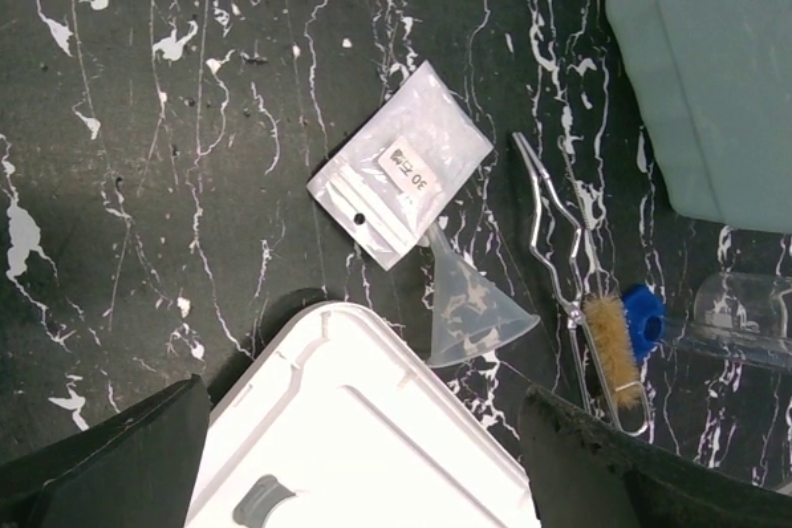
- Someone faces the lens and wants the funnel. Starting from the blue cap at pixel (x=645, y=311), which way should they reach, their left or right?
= right
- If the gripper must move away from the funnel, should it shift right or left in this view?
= left
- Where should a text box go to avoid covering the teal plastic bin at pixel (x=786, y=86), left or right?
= left
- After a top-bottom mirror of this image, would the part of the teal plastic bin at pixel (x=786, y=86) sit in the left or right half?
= right
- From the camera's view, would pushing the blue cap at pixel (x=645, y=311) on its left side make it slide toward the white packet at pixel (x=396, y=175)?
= no
